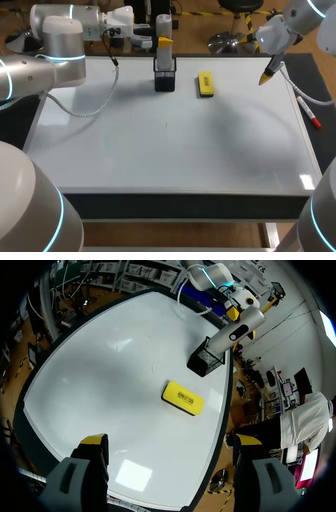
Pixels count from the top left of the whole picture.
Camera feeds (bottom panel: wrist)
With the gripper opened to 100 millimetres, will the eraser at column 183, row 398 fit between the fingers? yes
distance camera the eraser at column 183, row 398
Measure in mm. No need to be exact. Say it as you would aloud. two hundred seventy-four millimetres
